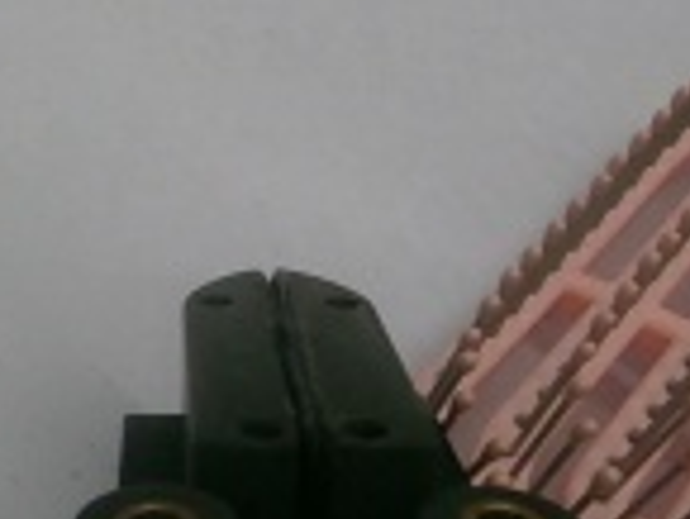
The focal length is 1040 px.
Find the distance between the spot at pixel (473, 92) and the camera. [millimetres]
158

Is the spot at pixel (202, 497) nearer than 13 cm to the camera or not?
Yes

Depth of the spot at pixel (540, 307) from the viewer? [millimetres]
136

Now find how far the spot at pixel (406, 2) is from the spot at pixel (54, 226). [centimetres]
7.0

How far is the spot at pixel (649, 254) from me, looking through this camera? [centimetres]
14.6

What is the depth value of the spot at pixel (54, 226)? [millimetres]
128

